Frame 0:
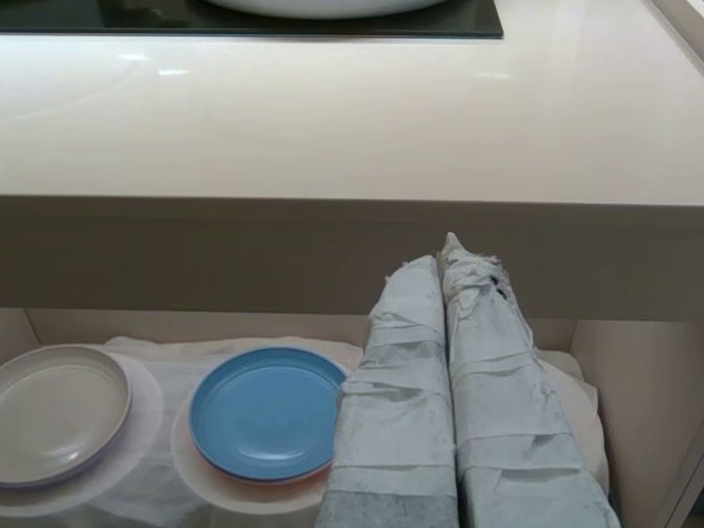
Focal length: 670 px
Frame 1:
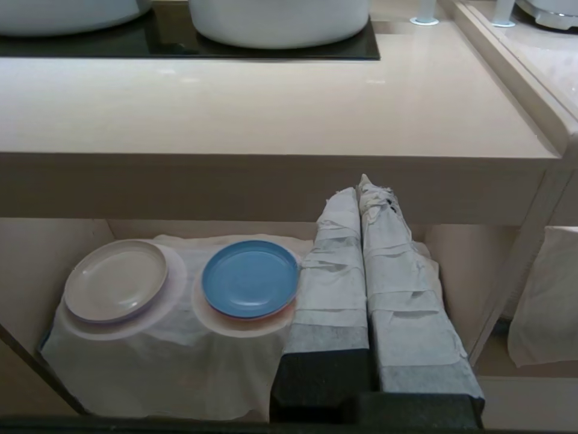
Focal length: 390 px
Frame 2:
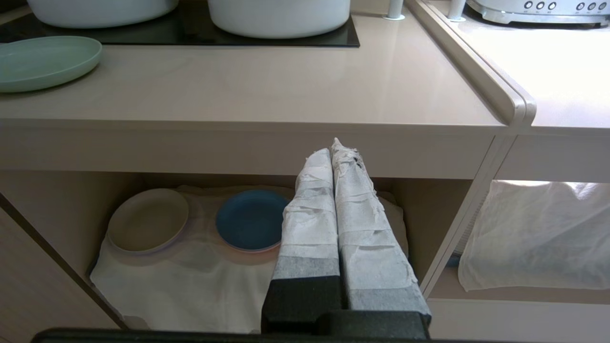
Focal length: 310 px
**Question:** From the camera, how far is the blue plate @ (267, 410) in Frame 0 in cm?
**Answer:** 76.1

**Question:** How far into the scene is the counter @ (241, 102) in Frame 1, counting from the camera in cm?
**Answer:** 47.5

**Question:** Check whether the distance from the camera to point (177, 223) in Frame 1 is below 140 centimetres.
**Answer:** yes

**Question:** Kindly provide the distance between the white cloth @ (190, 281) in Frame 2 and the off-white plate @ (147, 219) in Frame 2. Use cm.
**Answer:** 20.7

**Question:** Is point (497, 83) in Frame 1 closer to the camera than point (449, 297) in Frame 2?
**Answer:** yes

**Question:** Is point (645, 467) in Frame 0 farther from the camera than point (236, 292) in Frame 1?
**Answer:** no

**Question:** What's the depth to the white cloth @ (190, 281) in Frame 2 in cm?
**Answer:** 68.6

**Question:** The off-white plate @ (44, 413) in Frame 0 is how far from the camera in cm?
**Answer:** 77.0

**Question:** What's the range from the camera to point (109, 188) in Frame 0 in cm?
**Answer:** 40.5

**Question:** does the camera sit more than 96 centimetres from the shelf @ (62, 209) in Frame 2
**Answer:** no

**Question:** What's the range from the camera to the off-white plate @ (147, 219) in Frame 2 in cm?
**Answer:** 76.9

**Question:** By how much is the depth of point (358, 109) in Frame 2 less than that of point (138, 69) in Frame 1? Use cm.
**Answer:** 16.9

